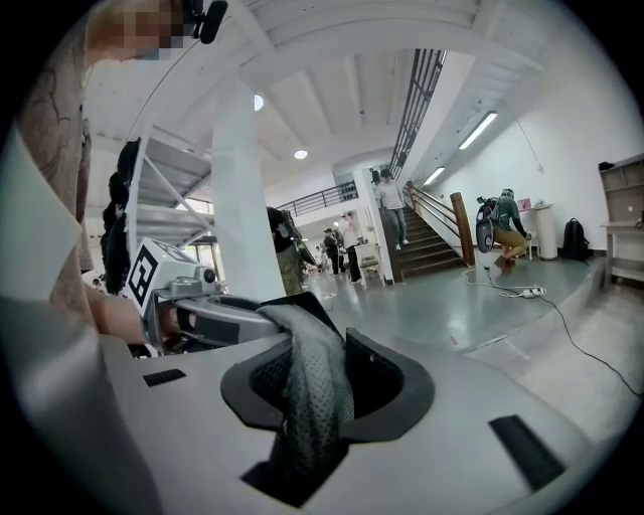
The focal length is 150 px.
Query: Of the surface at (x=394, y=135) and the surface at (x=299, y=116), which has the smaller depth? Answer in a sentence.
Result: It looks like the surface at (x=299, y=116) is nearer.
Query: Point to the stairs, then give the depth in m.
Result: (x=424, y=236), 3.10 m
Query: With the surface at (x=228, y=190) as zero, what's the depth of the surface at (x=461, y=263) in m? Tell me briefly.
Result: 1.51 m more distance.
